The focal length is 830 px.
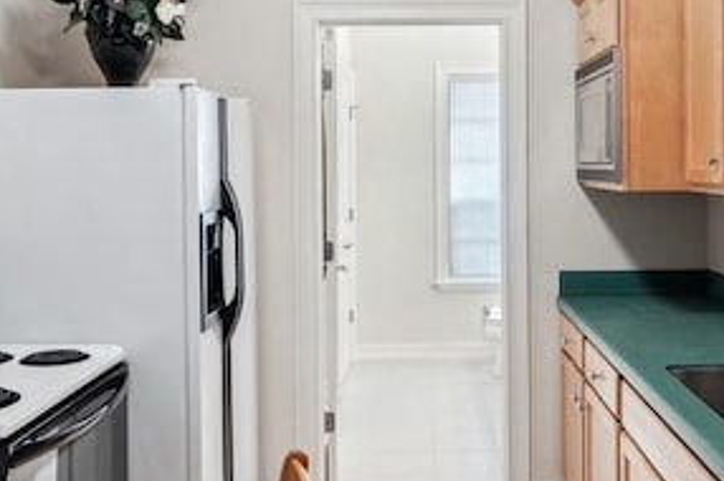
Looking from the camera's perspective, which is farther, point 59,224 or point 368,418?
point 368,418

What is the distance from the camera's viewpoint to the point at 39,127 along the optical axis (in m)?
2.58

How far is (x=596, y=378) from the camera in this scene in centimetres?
265

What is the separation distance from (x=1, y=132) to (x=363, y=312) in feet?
11.5

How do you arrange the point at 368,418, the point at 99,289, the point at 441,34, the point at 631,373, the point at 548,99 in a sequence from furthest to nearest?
the point at 441,34 > the point at 368,418 > the point at 548,99 > the point at 99,289 > the point at 631,373

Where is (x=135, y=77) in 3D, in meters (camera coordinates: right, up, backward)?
(-0.75, 0.55, -2.83)

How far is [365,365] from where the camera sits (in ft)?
18.8

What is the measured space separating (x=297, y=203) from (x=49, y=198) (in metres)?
1.00

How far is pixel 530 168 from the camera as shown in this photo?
3260mm

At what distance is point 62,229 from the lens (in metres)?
2.59

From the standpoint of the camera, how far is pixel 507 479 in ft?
11.2

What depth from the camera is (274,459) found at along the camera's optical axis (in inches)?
136

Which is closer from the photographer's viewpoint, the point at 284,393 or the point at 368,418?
the point at 284,393

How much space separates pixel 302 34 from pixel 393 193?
8.36 ft

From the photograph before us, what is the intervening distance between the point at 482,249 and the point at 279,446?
2.64 m

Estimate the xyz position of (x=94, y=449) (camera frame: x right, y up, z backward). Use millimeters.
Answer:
(-669, -521, -2266)

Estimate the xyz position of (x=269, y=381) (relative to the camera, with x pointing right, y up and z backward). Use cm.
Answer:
(-35, -54, -342)

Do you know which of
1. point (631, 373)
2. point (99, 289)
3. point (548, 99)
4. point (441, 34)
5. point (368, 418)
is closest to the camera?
point (631, 373)

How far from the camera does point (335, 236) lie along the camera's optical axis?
3.96 meters

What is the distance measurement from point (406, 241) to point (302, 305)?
2.44 metres

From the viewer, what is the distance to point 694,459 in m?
1.63

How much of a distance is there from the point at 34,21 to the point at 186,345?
1.52 m

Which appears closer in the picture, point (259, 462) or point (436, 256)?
point (259, 462)
